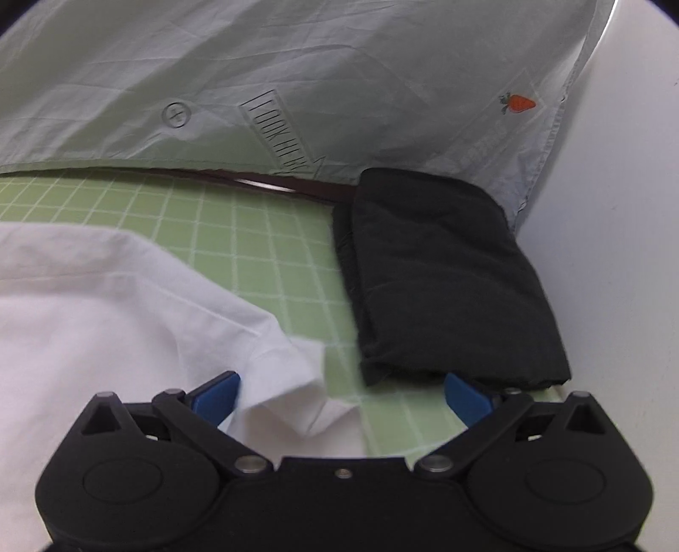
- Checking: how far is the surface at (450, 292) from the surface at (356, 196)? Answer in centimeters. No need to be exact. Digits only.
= 15
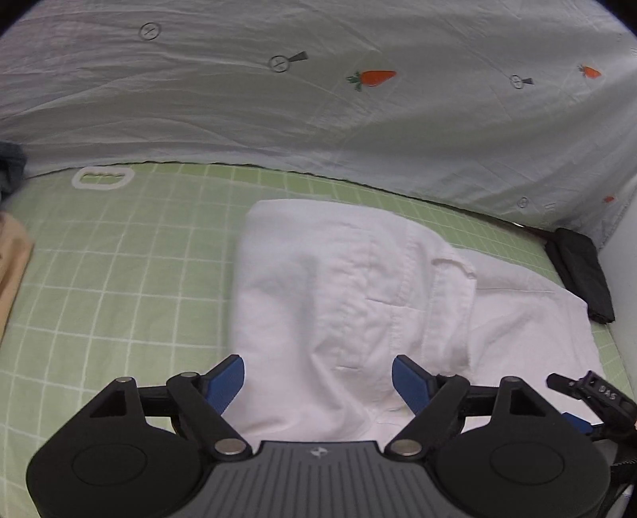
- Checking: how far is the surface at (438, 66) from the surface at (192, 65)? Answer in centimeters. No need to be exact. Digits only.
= 36
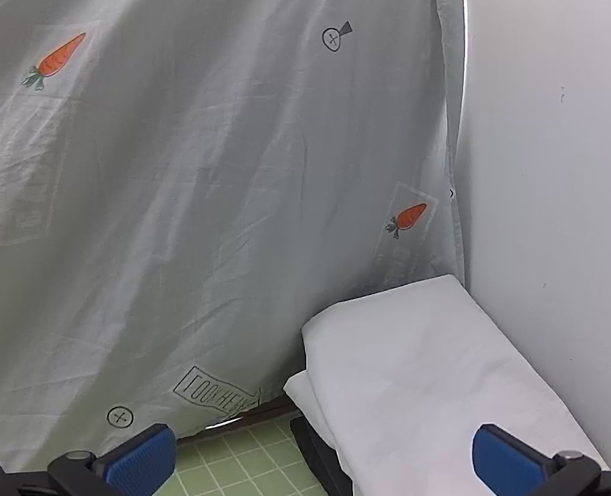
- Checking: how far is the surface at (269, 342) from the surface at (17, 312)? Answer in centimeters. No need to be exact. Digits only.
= 27
